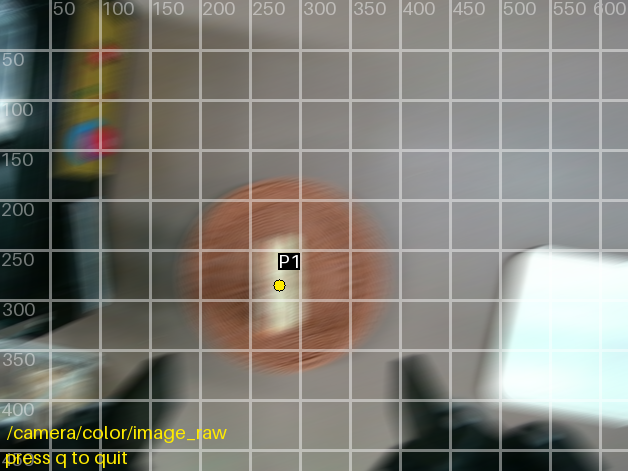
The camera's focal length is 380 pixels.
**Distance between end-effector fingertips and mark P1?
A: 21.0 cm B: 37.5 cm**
B

